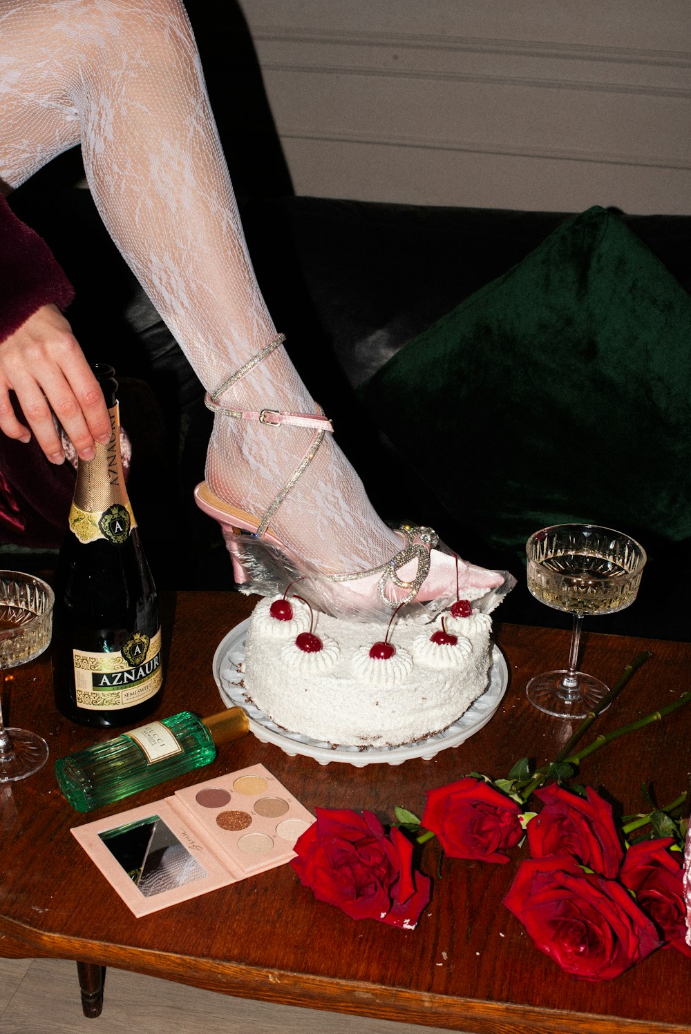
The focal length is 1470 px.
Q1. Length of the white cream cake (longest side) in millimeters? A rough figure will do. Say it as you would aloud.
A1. One hundred ninety-nine millimetres.

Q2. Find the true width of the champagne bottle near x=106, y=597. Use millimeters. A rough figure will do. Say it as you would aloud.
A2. Eighty-two millimetres.

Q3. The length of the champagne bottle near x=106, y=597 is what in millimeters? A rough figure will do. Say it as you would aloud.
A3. Two hundred ninety-eight millimetres.

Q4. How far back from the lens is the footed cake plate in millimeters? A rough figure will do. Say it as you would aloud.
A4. One thousand one hundred seventy-four millimetres.

